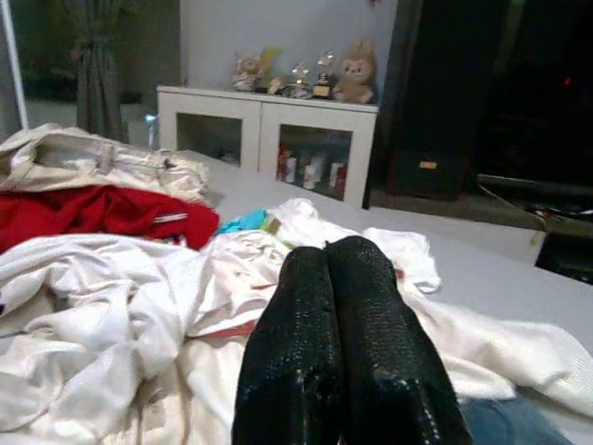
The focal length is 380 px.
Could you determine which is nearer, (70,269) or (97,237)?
(70,269)

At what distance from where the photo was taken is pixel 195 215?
0.56 meters

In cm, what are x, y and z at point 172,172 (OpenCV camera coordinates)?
(-21.9, -7.9, 65.3)

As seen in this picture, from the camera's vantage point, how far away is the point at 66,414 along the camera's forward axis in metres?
0.24

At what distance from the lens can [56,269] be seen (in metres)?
0.33

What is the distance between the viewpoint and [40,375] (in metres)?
0.26

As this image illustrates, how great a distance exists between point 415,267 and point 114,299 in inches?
15.39

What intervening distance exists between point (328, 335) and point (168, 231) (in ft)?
1.60

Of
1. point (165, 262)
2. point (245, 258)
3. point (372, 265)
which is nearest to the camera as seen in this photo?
point (372, 265)

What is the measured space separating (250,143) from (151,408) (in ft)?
3.81

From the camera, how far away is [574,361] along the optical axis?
0.34m

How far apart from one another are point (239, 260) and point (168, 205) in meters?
0.16

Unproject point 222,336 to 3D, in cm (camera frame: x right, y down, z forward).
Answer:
(-6.6, 10.4, 32.8)

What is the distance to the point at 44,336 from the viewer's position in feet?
0.98

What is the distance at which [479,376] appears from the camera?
293 millimetres

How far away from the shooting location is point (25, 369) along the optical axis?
0.858ft

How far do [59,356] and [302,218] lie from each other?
35.2cm

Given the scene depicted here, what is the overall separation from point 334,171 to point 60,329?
3.817 feet

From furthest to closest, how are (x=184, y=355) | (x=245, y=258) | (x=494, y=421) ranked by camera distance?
1. (x=245, y=258)
2. (x=184, y=355)
3. (x=494, y=421)

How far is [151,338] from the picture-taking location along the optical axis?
267 millimetres

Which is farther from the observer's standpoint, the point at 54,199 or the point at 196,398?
the point at 54,199

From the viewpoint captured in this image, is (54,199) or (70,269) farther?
(54,199)

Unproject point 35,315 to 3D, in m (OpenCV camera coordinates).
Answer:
(-0.243, 0.091, 0.344)
